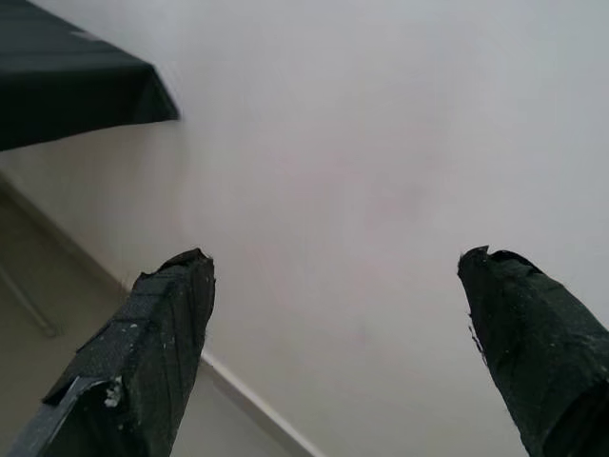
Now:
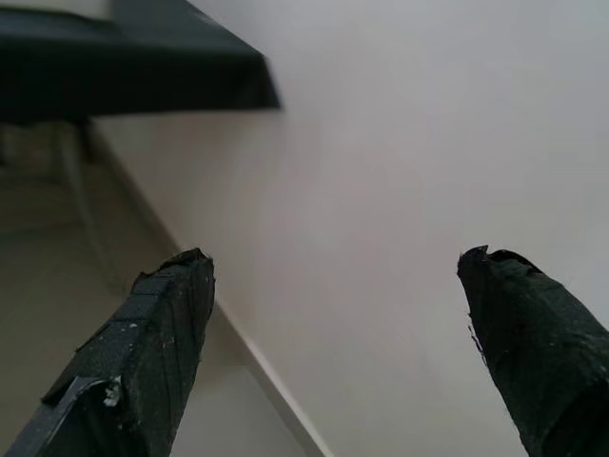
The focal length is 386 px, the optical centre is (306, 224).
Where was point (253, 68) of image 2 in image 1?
[144, 79]
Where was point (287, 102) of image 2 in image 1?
[184, 108]
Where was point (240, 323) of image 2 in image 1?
hidden
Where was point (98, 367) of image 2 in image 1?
on the gripper
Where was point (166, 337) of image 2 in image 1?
on the gripper
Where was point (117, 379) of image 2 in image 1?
on the gripper
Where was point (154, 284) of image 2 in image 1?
on the gripper
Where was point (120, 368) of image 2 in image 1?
on the gripper
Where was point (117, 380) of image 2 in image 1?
on the gripper
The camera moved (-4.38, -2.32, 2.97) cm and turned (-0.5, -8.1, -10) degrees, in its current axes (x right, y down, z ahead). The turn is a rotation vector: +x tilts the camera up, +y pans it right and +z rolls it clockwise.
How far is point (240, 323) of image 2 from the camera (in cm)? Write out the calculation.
Match in image 1: hidden, so can't triangulate
Depth by eye ≈ 90.3 cm
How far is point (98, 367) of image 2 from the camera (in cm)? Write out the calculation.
Match in image 1: it moves with the camera, so can't triangulate
Depth by eye ≈ 5.9 cm
